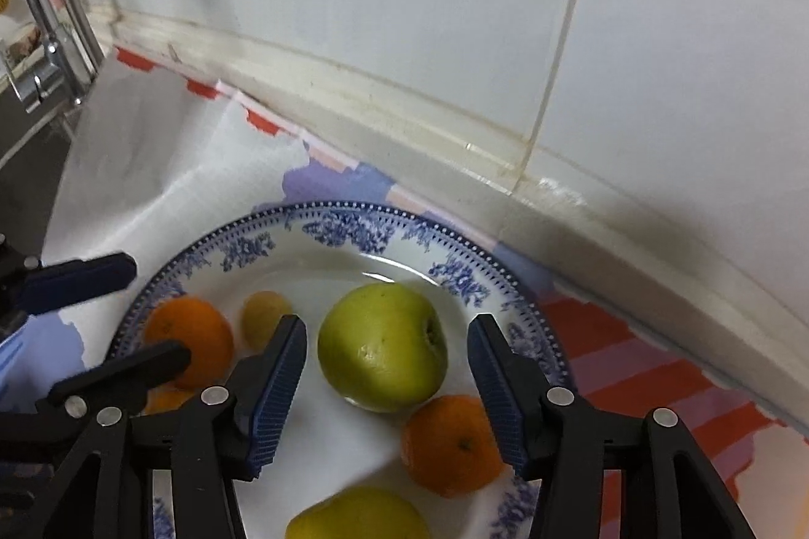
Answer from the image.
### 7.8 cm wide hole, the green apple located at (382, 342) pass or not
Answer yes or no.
yes

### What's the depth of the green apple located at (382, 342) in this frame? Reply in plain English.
The green apple located at (382, 342) sits about 12.0 cm away.

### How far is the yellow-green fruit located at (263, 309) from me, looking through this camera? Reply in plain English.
Looks like 16.0 cm.

